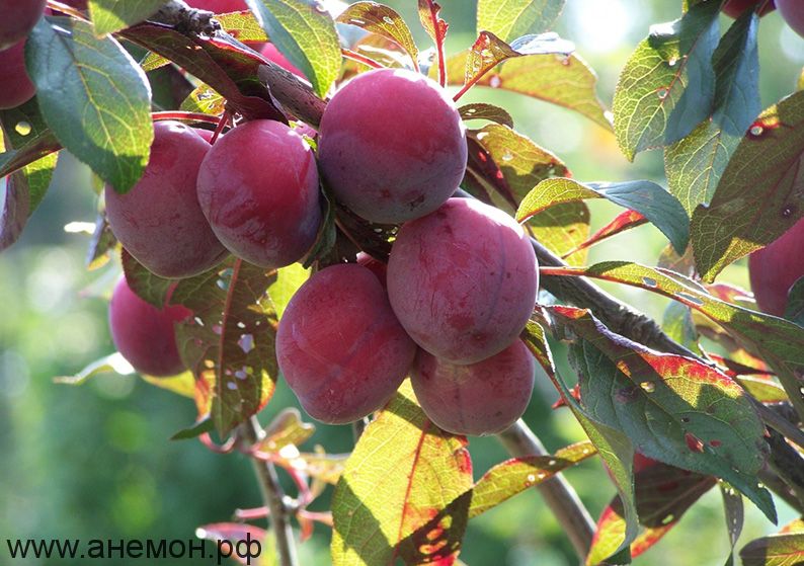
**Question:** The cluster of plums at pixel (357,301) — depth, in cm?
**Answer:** 35.4 cm

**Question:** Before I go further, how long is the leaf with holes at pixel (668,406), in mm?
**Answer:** 81 mm

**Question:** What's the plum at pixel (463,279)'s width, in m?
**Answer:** 0.041 m

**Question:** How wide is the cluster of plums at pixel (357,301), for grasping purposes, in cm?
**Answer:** 10.9 cm

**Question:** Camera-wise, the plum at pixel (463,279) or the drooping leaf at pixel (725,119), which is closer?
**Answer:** the plum

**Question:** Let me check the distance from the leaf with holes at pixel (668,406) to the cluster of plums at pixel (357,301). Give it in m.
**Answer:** 0.090 m

